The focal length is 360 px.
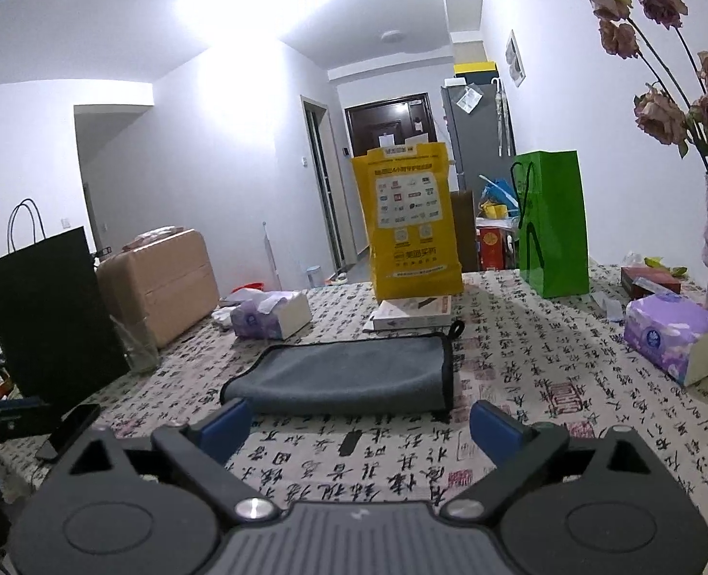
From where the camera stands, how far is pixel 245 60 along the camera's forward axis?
105.91 inches

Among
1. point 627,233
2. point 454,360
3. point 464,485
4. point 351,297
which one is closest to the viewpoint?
point 464,485

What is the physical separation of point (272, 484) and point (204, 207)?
331.3cm

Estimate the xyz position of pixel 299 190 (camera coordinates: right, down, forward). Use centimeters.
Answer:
(-51.4, -91.8, 328.7)

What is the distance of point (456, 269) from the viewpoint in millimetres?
691

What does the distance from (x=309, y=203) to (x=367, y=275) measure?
1.006 m

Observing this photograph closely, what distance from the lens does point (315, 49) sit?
11.264 ft

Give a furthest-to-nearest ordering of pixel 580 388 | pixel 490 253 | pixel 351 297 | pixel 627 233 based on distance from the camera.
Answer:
1. pixel 490 253
2. pixel 627 233
3. pixel 351 297
4. pixel 580 388

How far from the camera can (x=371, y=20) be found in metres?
2.882

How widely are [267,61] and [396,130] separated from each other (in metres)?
2.237

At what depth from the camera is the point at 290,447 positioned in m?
0.350

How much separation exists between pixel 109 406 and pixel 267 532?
0.640 meters

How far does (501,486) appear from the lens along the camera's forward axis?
5.7 cm

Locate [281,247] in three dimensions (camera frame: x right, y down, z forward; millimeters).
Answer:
(-641, -359, 3114)

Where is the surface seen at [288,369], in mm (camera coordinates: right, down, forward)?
(-93, 115, 492)

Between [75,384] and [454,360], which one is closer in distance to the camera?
[454,360]

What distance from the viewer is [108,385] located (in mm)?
581

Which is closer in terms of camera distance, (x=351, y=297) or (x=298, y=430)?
(x=298, y=430)

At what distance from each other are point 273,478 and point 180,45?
11.768 ft

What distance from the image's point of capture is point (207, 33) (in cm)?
243.0

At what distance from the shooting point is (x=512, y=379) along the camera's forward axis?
0.387 meters

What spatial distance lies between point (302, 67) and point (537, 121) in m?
2.815

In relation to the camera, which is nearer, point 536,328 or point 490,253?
point 536,328
